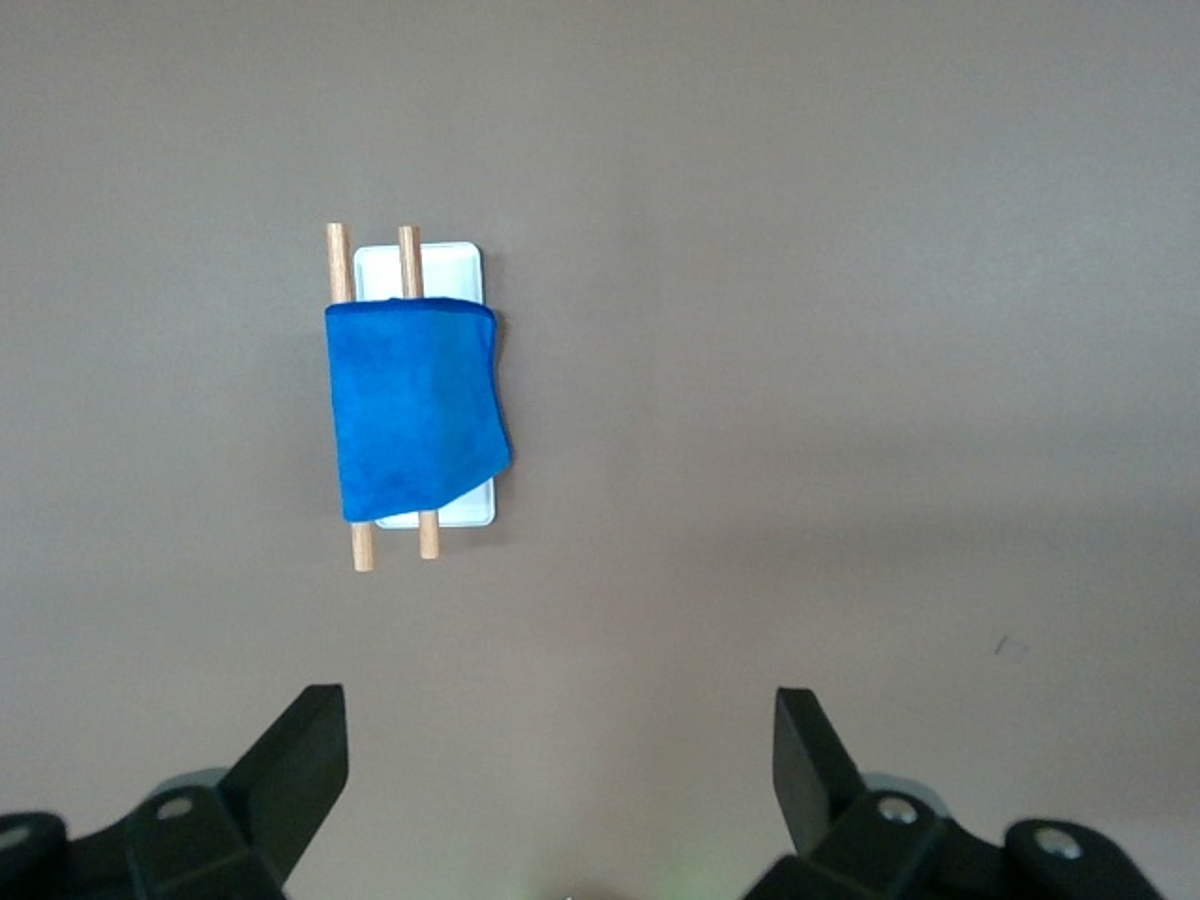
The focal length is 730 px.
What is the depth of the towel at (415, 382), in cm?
51.8
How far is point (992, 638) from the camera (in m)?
0.64
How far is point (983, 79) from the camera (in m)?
0.58
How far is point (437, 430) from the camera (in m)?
0.53
